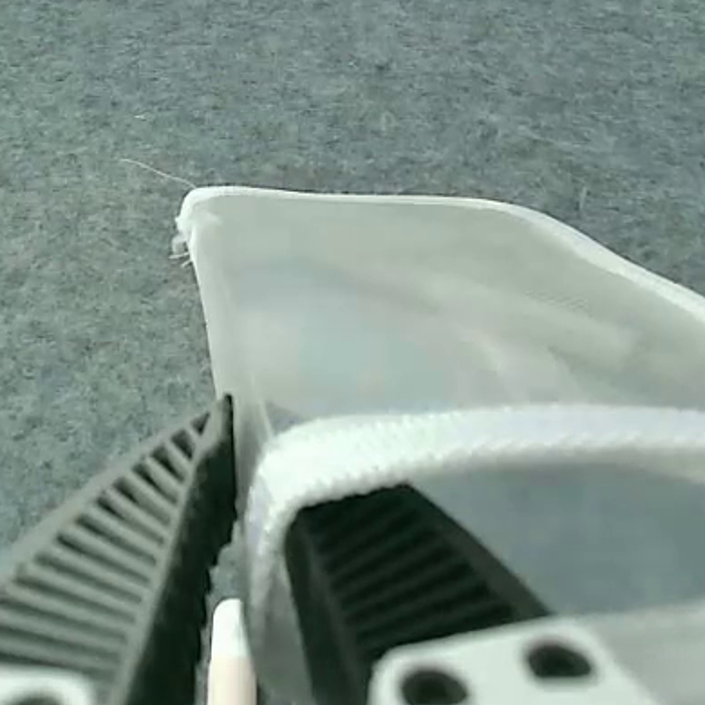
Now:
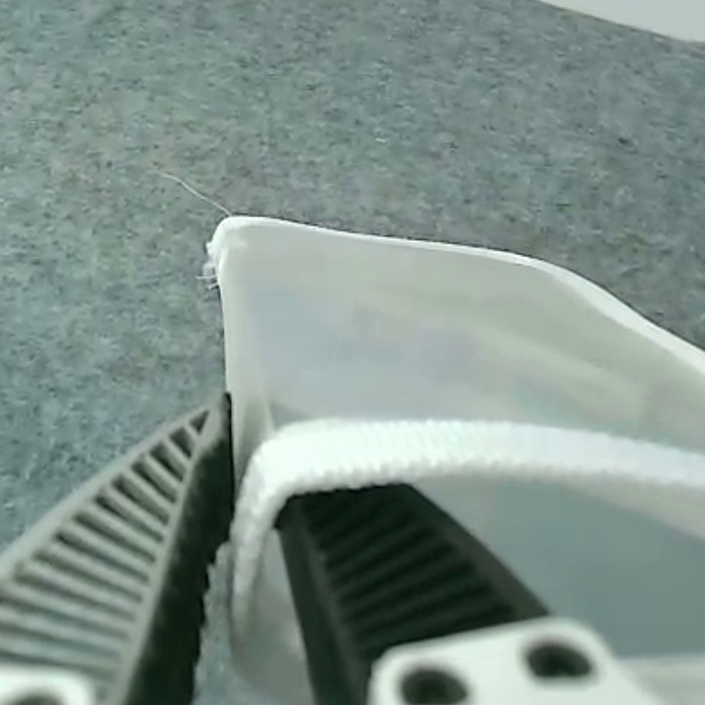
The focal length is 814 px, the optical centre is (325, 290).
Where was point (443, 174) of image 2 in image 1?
[209, 138]
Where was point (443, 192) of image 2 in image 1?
[212, 156]
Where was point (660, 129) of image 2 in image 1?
[415, 49]
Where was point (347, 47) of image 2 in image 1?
[92, 29]
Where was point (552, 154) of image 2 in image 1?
[315, 95]
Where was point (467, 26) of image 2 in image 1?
out of view
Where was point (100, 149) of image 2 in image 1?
out of view
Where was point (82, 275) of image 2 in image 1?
out of view
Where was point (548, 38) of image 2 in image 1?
out of view
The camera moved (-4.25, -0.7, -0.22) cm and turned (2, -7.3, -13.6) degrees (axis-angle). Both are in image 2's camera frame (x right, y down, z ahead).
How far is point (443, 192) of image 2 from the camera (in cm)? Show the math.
Match in image 1: (212, 156)
Lens distortion: small
Corrected for the turn = (212, 156) rotated by (-2, 7.3, 13.6) degrees = (347, 175)
Shift in x = 347 − 443 = -96 px
Pixels from centre = 347 − 325 = 22 px
Depth = (focal length × move right − pixels from centre × move ahead) / shift = (814 × (-4.25) − 22 × (-0.22)) / (-96) = (-3459.5 − (-4.84)) / (-96) = -3454.66 / (-96) = 36.0 cm
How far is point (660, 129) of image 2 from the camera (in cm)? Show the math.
Match in image 1: (415, 49)
Lens distortion: small
Corrected for the turn = (415, 49) rotated by (-2, 7.3, 13.6) degrees = (572, 114)
Shift in x = 572 − 660 = -88 px
Pixels from centre = 572 − 325 = 247 px
Depth = (focal length × move right − pixels from centre × move ahead) / shift = (814 × (-4.25) − 247 × (-0.22)) / (-88) = (-3459.5 − (-54.34)) / (-88) = -3405.16 / (-88) = 38.7 cm
